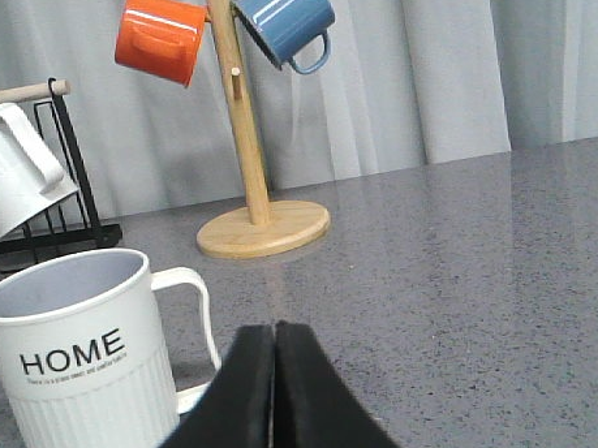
- the cup at (x=89, y=369) distance to camera: 285 mm
- point (x=274, y=414) z-depth: 96 mm
- estimated depth of point (x=533, y=321): 399 mm
- point (x=39, y=48) vs point (x=31, y=408) farther: point (x=39, y=48)
